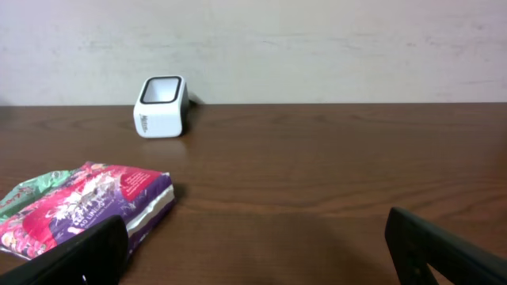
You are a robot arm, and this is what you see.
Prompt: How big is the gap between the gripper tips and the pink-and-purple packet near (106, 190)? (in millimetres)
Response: 240 millimetres

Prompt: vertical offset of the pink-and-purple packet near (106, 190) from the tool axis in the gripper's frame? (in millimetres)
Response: down: 92 millimetres

